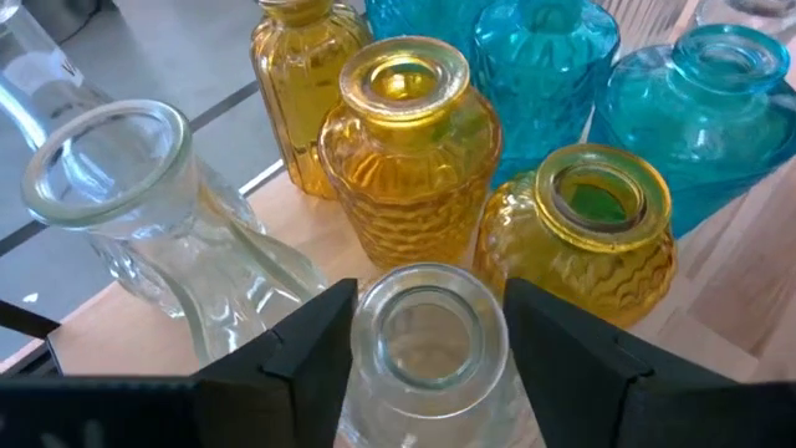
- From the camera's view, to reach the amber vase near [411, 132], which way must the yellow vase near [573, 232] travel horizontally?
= left
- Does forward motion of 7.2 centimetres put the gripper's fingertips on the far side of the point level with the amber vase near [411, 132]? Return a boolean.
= True
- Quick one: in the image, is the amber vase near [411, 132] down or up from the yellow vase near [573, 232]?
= up
